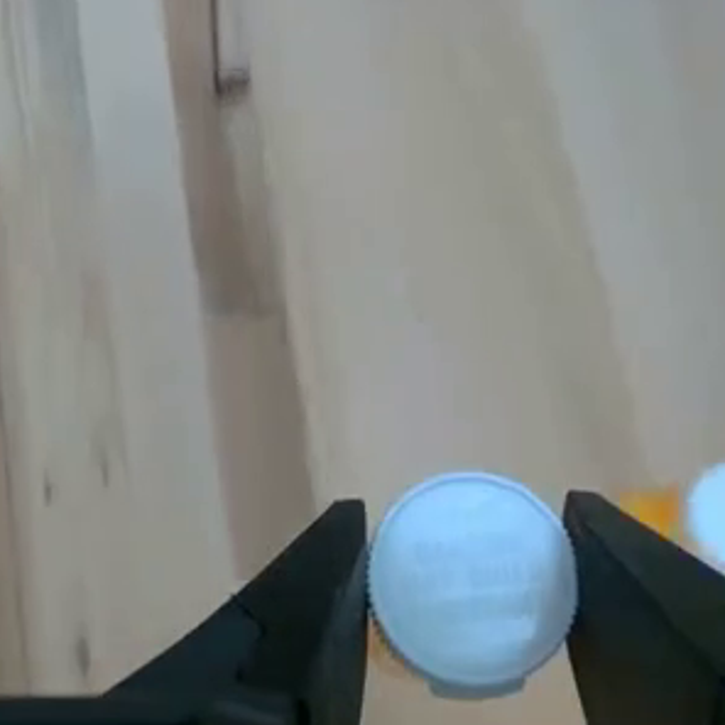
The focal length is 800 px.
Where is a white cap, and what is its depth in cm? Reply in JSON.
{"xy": [471, 581], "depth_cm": 9.5}
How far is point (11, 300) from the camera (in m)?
0.385
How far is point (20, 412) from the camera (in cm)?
37.4
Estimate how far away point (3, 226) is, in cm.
39.3
